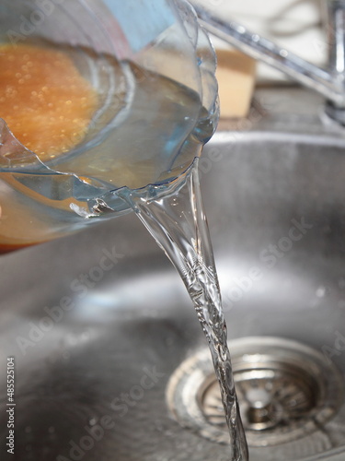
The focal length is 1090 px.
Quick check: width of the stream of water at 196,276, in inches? I'd say 0.8 inches.
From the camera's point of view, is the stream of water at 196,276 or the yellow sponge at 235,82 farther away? My answer is the yellow sponge.
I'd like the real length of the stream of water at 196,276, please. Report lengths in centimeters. Approximately 18.7 centimeters.
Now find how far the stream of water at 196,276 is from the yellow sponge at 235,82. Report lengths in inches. 12.0 inches
